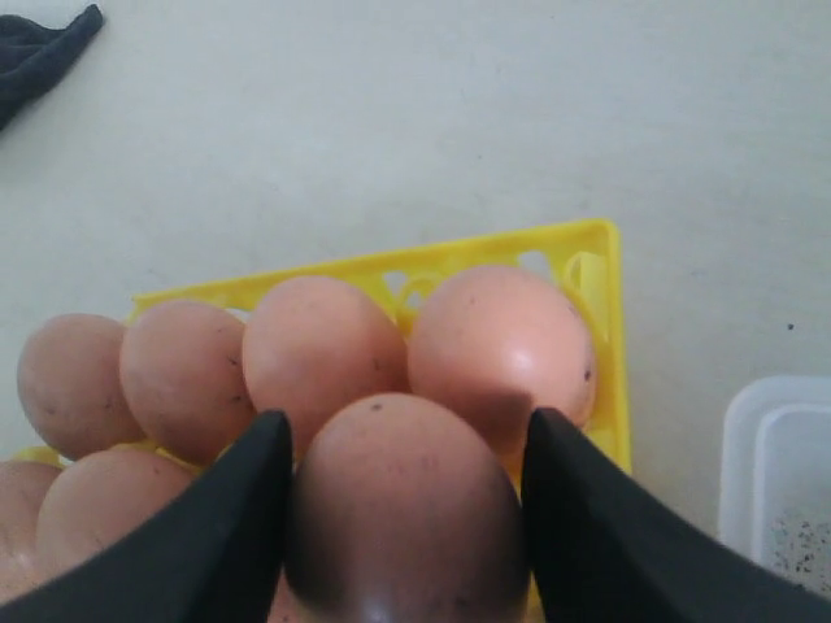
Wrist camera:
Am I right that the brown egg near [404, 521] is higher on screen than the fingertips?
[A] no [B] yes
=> [A]
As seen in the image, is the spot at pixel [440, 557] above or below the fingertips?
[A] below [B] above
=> [A]
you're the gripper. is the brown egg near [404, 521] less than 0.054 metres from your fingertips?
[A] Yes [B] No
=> [A]
